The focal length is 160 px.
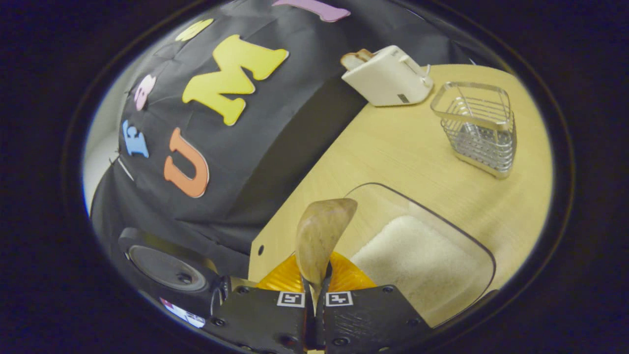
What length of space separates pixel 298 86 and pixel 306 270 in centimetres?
56.0

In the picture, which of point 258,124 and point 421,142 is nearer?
point 421,142

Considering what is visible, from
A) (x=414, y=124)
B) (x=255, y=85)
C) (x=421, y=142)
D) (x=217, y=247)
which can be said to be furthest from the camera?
(x=217, y=247)

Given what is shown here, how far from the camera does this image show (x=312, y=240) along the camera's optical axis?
0.294 feet

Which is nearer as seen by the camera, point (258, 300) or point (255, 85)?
point (258, 300)

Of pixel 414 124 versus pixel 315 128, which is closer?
pixel 414 124

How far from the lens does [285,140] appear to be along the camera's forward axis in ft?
1.81

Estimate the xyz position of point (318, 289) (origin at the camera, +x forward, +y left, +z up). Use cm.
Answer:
(8.8, -0.4, -7.2)

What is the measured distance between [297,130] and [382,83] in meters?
0.34

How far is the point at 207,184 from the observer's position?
639 millimetres

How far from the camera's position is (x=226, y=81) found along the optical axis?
1.240ft

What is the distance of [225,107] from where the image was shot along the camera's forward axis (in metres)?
0.45

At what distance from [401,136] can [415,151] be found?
75mm

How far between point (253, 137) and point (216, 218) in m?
0.55

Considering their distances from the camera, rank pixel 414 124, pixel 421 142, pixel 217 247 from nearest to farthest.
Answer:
pixel 421 142 < pixel 414 124 < pixel 217 247

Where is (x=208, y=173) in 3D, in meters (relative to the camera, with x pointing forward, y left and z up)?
(0.609, 0.458, 0.091)

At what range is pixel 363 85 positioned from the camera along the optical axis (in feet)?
1.12

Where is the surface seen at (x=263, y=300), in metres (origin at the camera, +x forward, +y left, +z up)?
(0.062, 0.025, -0.063)

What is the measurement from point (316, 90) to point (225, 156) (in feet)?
1.44

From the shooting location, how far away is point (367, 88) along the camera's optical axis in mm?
344

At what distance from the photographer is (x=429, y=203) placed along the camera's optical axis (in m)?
0.20

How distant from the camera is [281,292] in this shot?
0.232 feet

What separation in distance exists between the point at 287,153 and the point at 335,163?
0.20 meters
